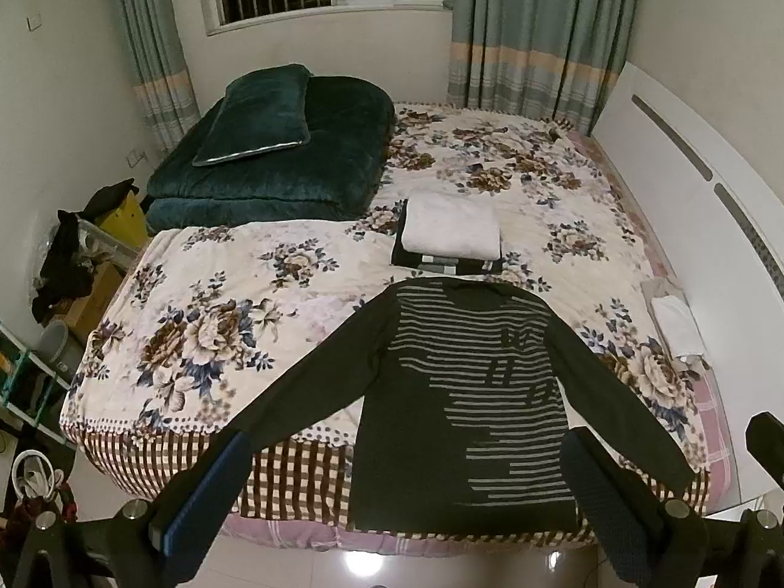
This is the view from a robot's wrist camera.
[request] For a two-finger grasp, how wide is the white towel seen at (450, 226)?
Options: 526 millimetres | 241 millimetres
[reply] 241 millimetres
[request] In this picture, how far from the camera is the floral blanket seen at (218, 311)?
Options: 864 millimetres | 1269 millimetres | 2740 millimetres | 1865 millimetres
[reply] 864 millimetres
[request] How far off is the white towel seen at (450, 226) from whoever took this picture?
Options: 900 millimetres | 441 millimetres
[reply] 900 millimetres
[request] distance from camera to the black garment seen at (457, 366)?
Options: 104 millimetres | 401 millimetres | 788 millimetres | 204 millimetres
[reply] 788 millimetres
